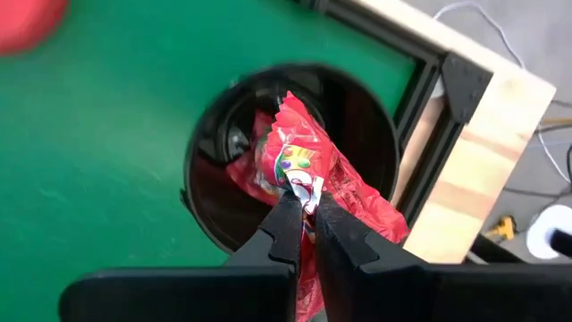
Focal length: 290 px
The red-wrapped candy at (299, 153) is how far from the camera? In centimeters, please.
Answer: roughly 11.3 centimeters
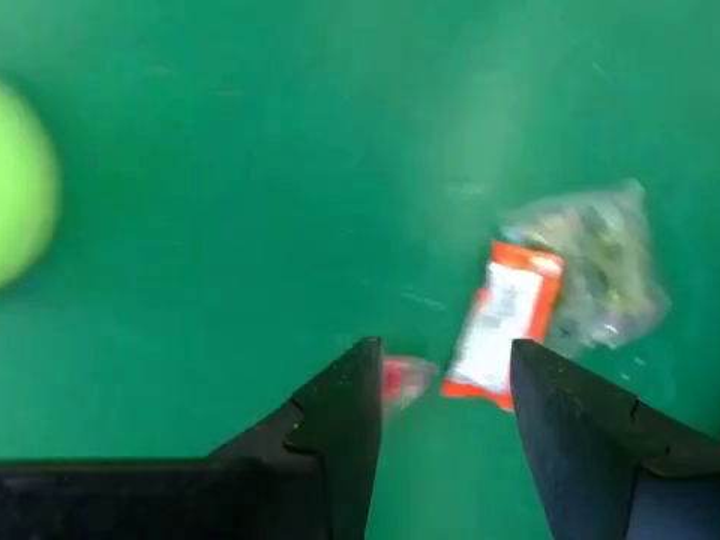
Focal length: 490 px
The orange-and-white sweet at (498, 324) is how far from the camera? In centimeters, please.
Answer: roughly 21.6 centimeters
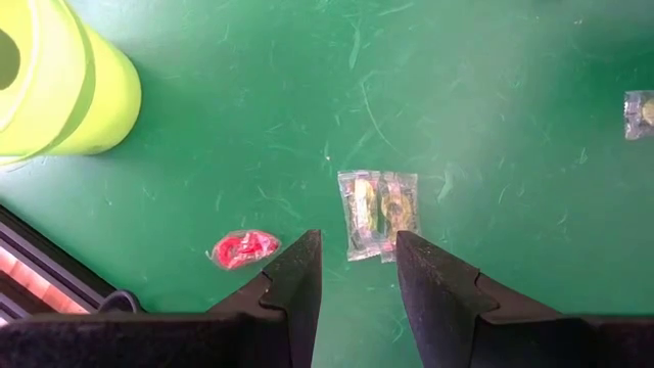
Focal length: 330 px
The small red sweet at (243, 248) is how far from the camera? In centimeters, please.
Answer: roughly 28.5 centimeters
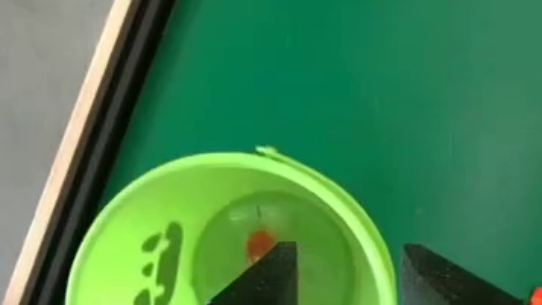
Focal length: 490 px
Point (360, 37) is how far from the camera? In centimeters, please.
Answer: roughly 32.1 centimeters
